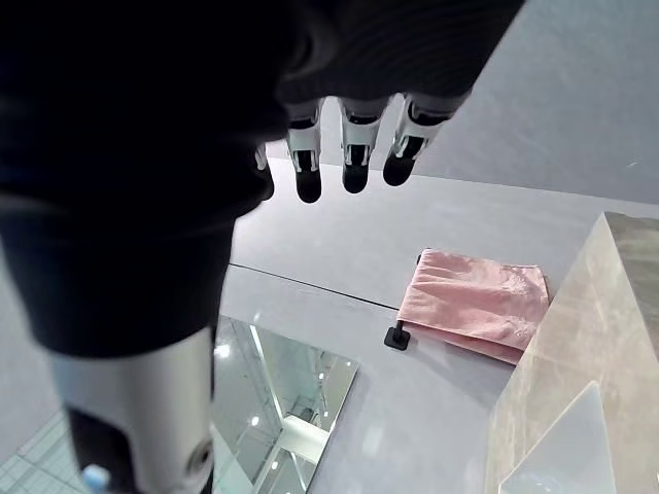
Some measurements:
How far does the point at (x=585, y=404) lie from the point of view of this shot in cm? Maybe 27.0 cm.
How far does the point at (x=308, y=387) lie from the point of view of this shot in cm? Maybe 80.6 cm.
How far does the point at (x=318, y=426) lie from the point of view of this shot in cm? Maybe 73.0 cm.
